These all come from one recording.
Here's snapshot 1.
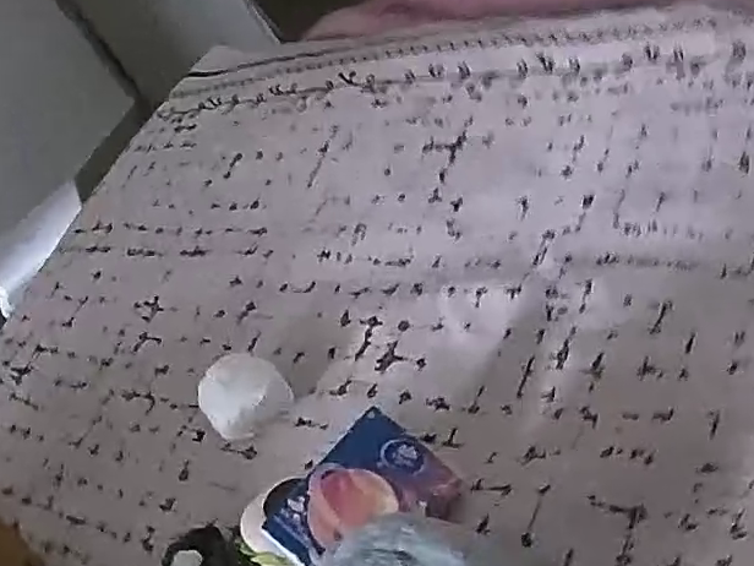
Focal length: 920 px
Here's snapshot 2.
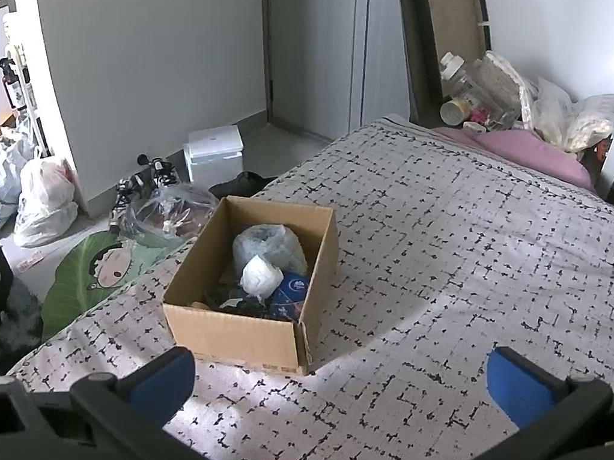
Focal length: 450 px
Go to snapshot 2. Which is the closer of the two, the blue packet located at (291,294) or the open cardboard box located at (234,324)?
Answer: The open cardboard box.
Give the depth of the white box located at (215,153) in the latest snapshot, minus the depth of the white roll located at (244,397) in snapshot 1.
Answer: 1020 mm.
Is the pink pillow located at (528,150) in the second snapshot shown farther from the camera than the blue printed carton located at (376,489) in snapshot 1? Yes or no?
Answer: Yes.
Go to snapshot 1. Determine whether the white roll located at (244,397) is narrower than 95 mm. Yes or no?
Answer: Yes.
